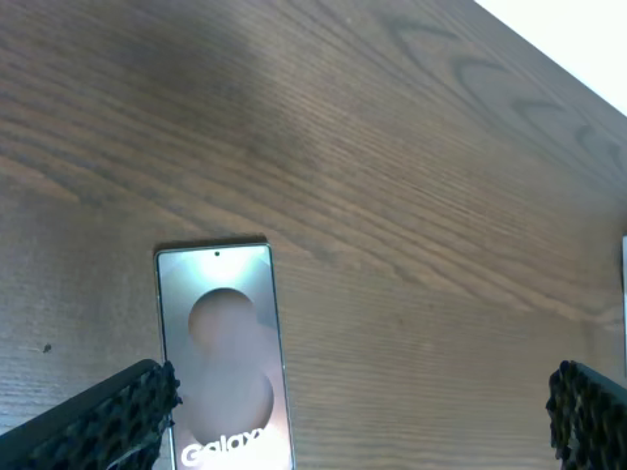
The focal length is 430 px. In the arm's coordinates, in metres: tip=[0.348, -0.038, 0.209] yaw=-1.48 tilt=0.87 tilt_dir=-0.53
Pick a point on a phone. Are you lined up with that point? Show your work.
Phone: at (217, 293)
Going straight down, the gripper lands at: (171, 345)
Offset right in the image ~ 0.025 m
Offset up in the image ~ 0.035 m
Image right, in the arm's axes = (cos(yaw), sin(yaw)) = (cos(-1.48), sin(-1.48)) = (0.091, -0.996)
Image up, in the arm's axes = (-sin(yaw), cos(yaw)) = (0.996, 0.091)
Move = offset right * image right + offset up * image up = 0.025 * (0.091, -0.996) + 0.035 * (0.996, 0.091) = (0.037, -0.022) m
Target = tip + move = (0.348, -0.038) + (0.037, -0.022) = (0.385, -0.060) m
Distance to move = sqrt(0.037**2 + (-0.022)**2) = 0.043 m
Lined up (within 0.02 m)? 0.043 >= 0.02, so no
